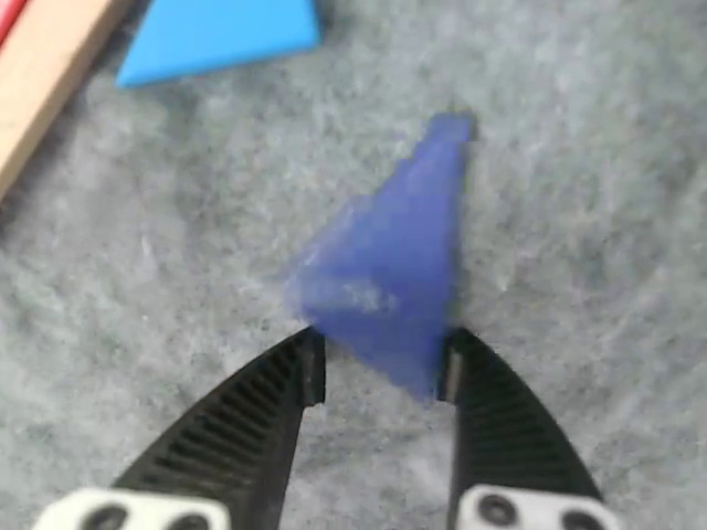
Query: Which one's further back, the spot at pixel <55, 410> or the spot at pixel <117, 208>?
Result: the spot at pixel <55, 410>
